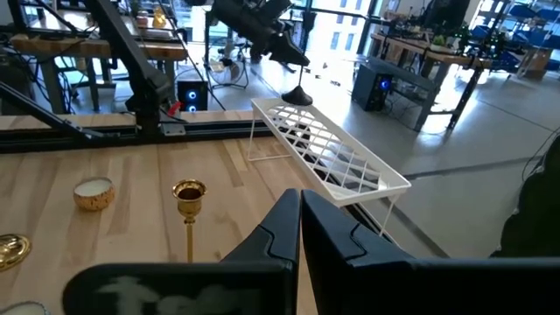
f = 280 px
Q1. What depth does the camera see pixel (195, 146) at? In mm, please. Number only.
A1. 715

Q2. The gold holder at pixel (188, 201) — depth? In mm, please. Number only.
A2. 263

Q3. Relative to the camera, is pixel (178, 59) farther off than pixel (352, 143)?
A3. yes

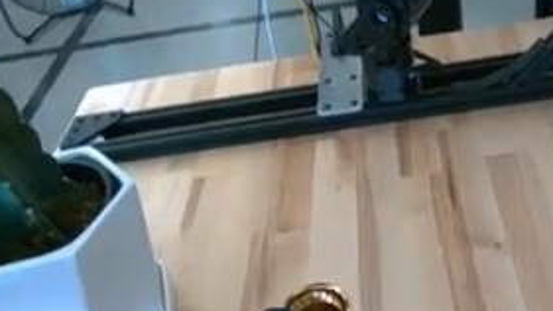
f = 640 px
Q4. What depth does the camera see pixel (246, 103) at? In mm, please. Number only.
A4. 772

Q5. Pixel (309, 178) — depth? In mm, please. Number only.
A5. 661

Q6. Relative to the camera, is pixel (250, 44) farther off than pixel (333, 111)?
A6. yes

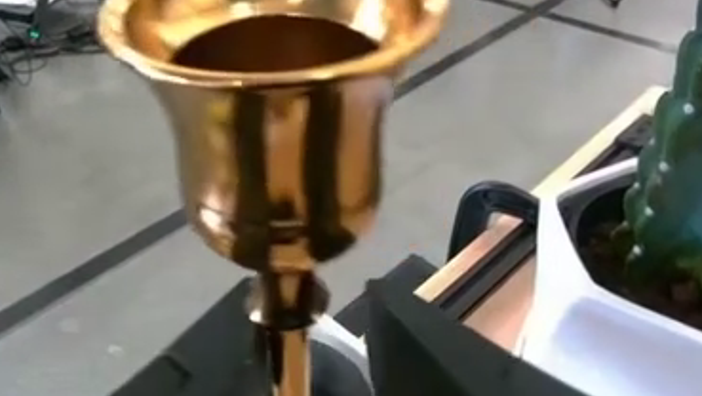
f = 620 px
Q7. What depth does the camera see the upright gold candle stick holder at pixel (280, 115) at? In mm, please. Number only.
A7. 66

Q8. Pixel (507, 316) — depth? In mm, please. Number only.
A8. 470

Q9. Relative to the camera, is pixel (556, 33) farther off than pixel (467, 122)?
A9. yes

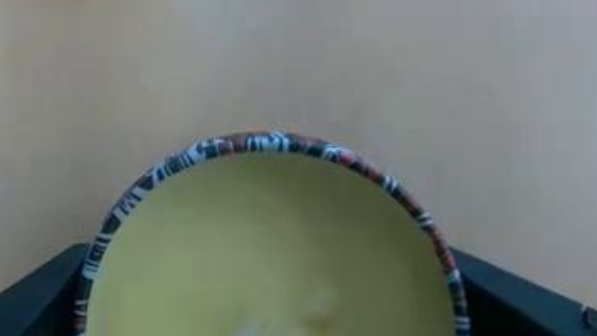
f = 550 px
Q10. What depth does the camera see the low round cup at pixel (269, 311) at? In mm, please. Number only.
A10. 87

Q11. Pixel (560, 51) — depth? In mm, please. Number only.
A11. 117

Q12. Relative to the camera, is pixel (318, 42) farther off than pixel (59, 279)?
A12. yes

